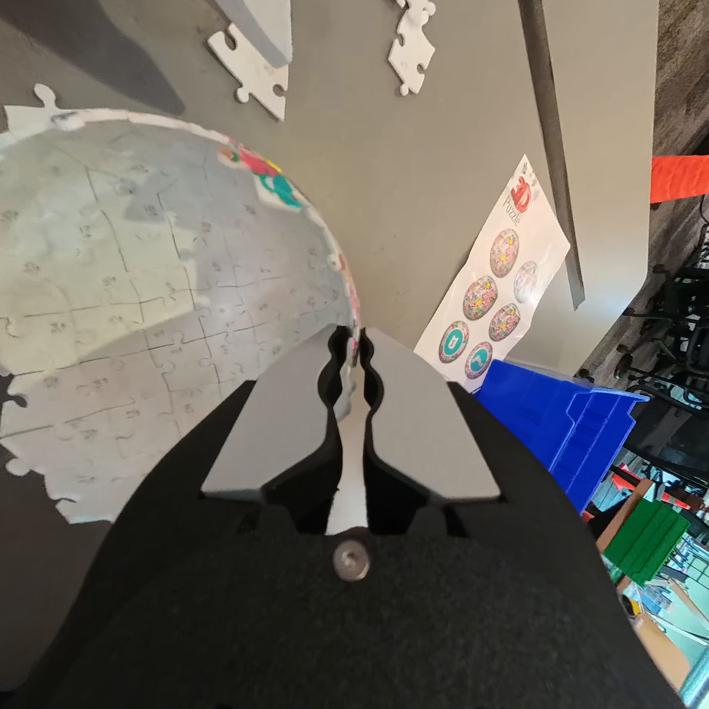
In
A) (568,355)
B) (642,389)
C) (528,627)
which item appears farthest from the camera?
(642,389)

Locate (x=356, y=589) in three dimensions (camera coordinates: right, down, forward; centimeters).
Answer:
(0.0, 3.6, 4.6)

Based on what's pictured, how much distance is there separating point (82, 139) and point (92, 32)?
8.8 centimetres

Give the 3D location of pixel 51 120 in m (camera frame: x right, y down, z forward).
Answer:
(-0.072, -0.055, 0.071)

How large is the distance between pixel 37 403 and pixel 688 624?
474.4cm

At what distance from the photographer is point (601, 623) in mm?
46

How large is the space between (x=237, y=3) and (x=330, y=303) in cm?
9.3

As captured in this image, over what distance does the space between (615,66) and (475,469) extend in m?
0.426

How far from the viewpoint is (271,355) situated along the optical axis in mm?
175

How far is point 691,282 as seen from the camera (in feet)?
7.999

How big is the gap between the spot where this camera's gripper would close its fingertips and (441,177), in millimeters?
165

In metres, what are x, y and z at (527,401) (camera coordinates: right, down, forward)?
(0.180, 0.049, 0.309)

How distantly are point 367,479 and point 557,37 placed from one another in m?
0.359

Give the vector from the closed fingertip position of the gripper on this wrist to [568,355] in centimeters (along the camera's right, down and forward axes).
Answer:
(32.9, 1.1, 31.3)

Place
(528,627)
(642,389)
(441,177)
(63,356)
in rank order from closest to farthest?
(528,627) → (63,356) → (441,177) → (642,389)

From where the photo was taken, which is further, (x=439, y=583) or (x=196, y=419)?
(x=196, y=419)

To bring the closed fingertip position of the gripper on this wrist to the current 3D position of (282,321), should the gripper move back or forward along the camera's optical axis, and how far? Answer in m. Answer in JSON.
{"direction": "forward", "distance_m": 0.025}

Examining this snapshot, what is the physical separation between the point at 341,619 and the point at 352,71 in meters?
0.238

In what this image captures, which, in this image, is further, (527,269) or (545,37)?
(527,269)

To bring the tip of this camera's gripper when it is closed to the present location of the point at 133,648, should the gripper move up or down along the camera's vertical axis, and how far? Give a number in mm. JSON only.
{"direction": "down", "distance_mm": 50}

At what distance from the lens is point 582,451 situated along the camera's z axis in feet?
1.401

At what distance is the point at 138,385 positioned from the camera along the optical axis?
0.142m

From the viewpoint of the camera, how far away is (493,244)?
0.925 ft

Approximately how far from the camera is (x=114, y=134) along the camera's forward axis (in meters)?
0.081

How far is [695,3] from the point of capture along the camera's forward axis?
135.4 cm

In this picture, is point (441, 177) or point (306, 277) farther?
point (441, 177)

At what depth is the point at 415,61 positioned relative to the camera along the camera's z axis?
184 millimetres
